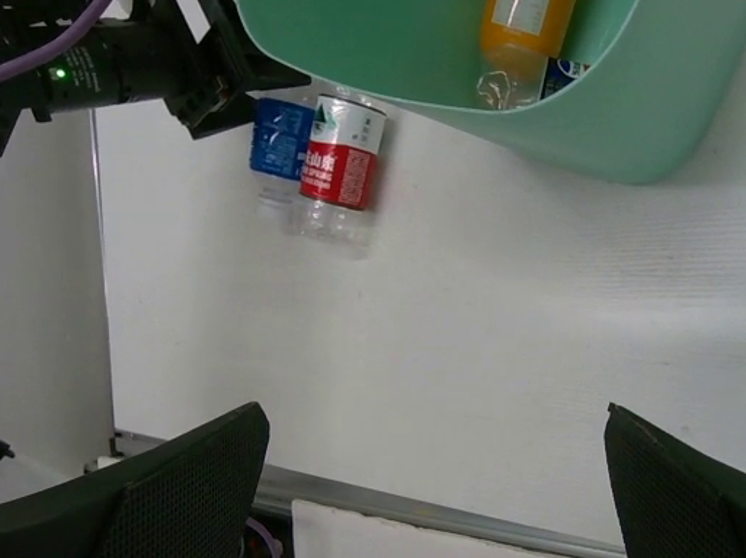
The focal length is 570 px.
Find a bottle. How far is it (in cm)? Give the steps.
Pixel: (524, 26)
Endpoints: (480, 38), (559, 56)
Span in pixels = √((559 - 480)² + (56 - 38)²) = 81 px
Physical span ≈ 6.1 cm
Distance from the camera = focal length × physical span / span in pixels = 570 × 6.1 / 81 = 42.9 cm
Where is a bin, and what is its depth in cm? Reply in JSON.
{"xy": [663, 50], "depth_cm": 23.5}
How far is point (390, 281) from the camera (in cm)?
55.8
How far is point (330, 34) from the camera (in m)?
0.308
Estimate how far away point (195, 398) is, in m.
0.727
